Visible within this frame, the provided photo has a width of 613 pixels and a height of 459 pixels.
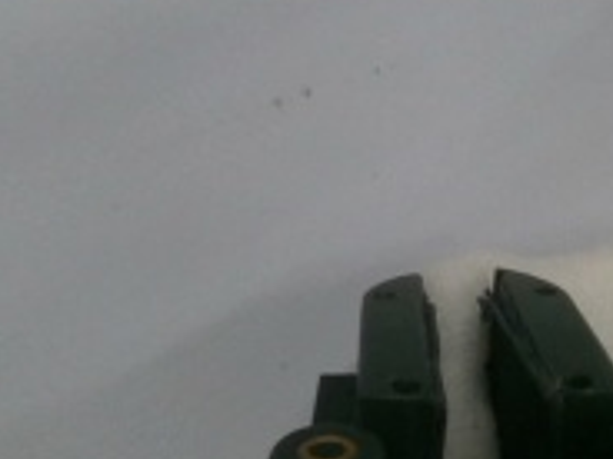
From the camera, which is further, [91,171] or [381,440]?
[91,171]

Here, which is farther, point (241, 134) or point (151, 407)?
point (241, 134)

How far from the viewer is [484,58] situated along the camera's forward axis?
148 mm

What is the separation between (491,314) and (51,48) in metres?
0.098

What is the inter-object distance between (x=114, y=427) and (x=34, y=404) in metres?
0.012

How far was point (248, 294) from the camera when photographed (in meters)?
0.120

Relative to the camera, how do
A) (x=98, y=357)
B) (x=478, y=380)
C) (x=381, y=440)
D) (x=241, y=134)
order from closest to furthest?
(x=381, y=440) < (x=478, y=380) < (x=98, y=357) < (x=241, y=134)

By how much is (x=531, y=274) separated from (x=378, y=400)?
0.119 ft

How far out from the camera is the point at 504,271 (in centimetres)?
9.9

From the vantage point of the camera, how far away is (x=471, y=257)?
4.58 inches

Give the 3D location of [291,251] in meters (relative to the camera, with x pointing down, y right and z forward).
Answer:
(0.004, -0.002, 0.124)

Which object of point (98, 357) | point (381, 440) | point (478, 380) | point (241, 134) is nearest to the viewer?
point (381, 440)

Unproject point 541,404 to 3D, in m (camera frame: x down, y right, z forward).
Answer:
(0.018, 0.024, 0.071)

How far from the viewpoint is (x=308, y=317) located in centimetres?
11.8

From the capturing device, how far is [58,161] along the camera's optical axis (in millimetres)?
131

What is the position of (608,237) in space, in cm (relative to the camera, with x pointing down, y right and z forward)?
(0.1, 5.5, 12.8)

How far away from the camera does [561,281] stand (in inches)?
3.98

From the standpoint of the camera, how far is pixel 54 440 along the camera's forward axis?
10.7 centimetres

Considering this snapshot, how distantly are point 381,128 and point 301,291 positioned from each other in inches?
1.46

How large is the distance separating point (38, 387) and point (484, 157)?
0.282 feet

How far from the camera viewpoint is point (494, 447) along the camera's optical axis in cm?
8.8

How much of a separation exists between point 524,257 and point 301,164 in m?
0.043
